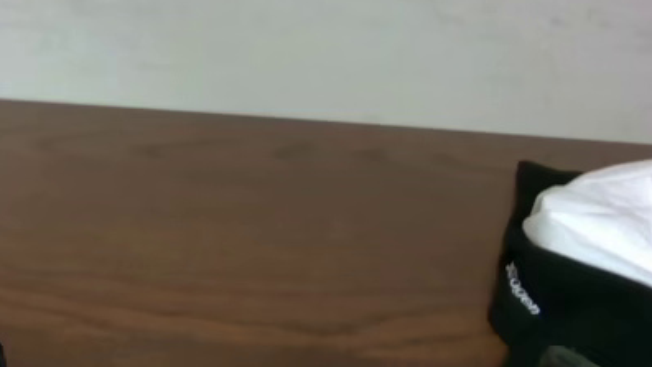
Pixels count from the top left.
camera to pixel column 577, row 349 distance pls
Use a full sentence. In this image, the depth of pixel column 577, row 349 is roughly 31.1 cm.
Which one is closer up, pixel column 479, row 69 or pixel column 94, row 213? Use a full sentence. Measured from the camera, the closer of pixel column 479, row 69 and pixel column 94, row 213 is pixel column 94, row 213.
How much more distant from the viewpoint is pixel column 308, row 135 than pixel column 69, row 246? Use a full sentence. In this image, pixel column 308, row 135 is behind pixel column 69, row 246 by roughly 21.0 cm.
In the actual world, pixel column 479, row 69 is how far from pixel column 577, row 349? Use a full sentence. Measured point to point, pixel column 479, row 69 and pixel column 577, row 349 are 36.8 cm apart.
Let me know whether pixel column 88, row 280 is farther from the camera than 65 cm. (Y/N) N
Between pixel column 88, row 280 and pixel column 320, row 316, what's the distance? Use a full sentence. Pixel column 88, row 280 and pixel column 320, row 316 are 15.8 cm apart.
